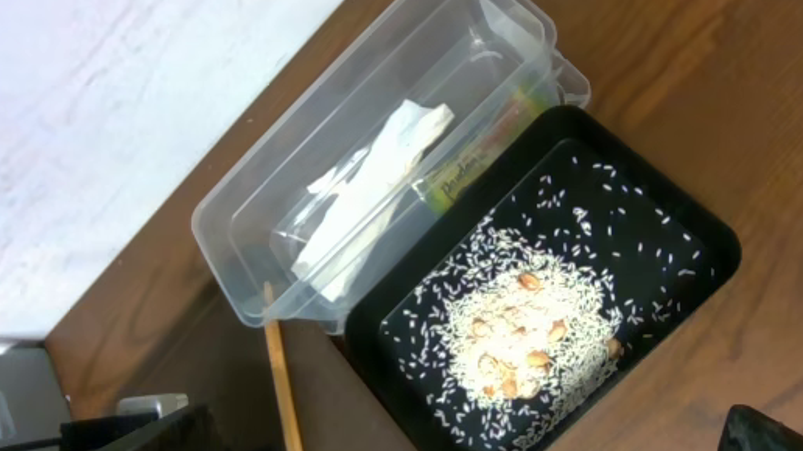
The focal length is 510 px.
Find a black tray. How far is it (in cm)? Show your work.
Location: (567, 151)
Edge pixels: (402, 428), (658, 173)
Size in pixels = √((658 − 402)² + (428 − 173)²) = 361 px
Actual size ≈ 28.7 cm
Distance = focal length × actual size / size in pixels = 510 × 28.7 / 361 = 40.5 cm
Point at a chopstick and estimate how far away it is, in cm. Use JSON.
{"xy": [298, 445], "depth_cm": 46.2}
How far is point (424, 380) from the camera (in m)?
0.431
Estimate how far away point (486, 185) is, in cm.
42.3
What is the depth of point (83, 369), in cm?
58.7
